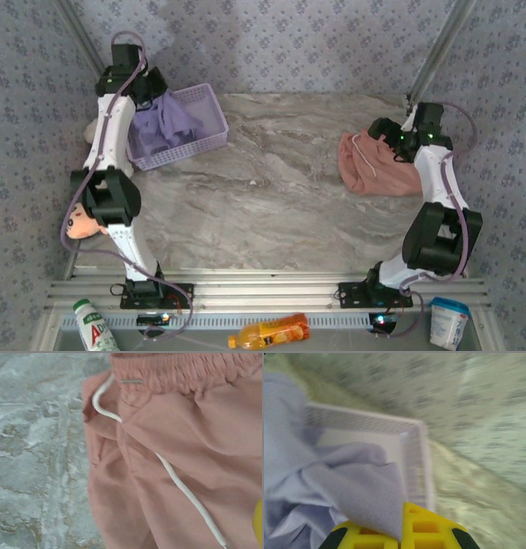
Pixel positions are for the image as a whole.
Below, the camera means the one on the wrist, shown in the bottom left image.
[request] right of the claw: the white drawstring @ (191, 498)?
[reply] Yes.
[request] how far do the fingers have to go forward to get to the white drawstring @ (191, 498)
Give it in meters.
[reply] 0.091
